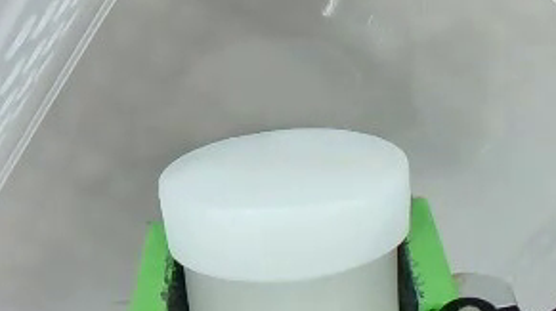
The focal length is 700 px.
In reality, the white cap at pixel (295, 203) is 47mm wide.
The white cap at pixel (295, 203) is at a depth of 120mm.
